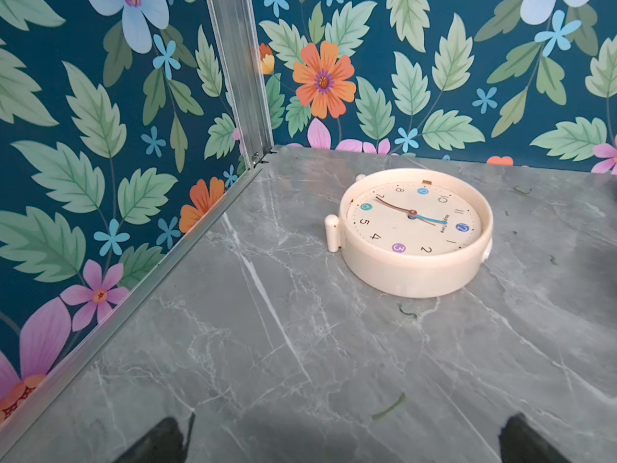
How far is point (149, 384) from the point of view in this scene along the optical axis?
0.219 metres

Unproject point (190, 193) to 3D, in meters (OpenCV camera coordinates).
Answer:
(-0.141, -0.042, 0.423)

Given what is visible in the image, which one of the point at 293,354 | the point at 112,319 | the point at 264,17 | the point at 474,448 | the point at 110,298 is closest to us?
the point at 474,448

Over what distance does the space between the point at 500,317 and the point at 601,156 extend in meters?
0.301

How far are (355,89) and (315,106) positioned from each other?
0.065 metres

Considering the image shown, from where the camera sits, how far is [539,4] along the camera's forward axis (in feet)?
1.046

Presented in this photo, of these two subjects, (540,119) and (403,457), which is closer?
(403,457)

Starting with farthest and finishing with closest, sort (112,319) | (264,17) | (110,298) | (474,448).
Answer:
1. (264,17)
2. (110,298)
3. (112,319)
4. (474,448)

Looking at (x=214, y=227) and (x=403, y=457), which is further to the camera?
(x=214, y=227)

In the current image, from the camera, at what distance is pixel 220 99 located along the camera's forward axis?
0.466m

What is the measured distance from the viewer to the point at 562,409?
0.528ft

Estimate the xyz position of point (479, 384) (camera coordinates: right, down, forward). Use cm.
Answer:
(10.4, 8.7, 17.9)

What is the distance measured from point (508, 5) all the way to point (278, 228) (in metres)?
0.330

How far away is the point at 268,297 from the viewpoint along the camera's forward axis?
10.30 inches

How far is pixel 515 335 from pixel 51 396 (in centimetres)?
30.8

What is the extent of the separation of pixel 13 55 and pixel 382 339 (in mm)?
317

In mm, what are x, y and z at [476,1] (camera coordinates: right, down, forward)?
(183, -233, 340)

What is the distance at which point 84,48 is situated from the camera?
0.302 meters

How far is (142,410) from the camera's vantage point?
0.205 meters

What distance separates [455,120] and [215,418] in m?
0.406

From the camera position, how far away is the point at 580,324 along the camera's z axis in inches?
7.79

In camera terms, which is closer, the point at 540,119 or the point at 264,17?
the point at 540,119

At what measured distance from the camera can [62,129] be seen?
0.959ft
